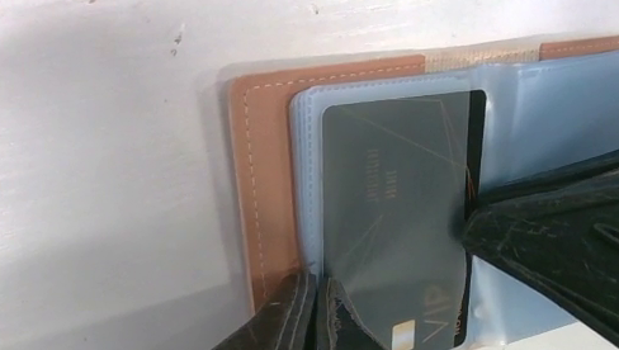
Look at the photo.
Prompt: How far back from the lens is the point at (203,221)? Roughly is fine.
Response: The estimated depth of the point at (203,221) from the camera is 14 cm.

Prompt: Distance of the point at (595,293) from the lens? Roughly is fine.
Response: Looking through the camera, the point at (595,293) is about 14 cm away.

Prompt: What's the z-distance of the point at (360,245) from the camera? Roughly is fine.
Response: In camera coordinates, the point at (360,245) has a depth of 15 cm.

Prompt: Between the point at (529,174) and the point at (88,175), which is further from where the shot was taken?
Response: Of the point at (88,175) and the point at (529,174), the one with the larger depth is the point at (529,174).

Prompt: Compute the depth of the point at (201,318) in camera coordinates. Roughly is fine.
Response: The point at (201,318) has a depth from the camera of 14 cm.

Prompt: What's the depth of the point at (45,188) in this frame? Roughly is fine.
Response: The point at (45,188) lies at roughly 12 cm from the camera.

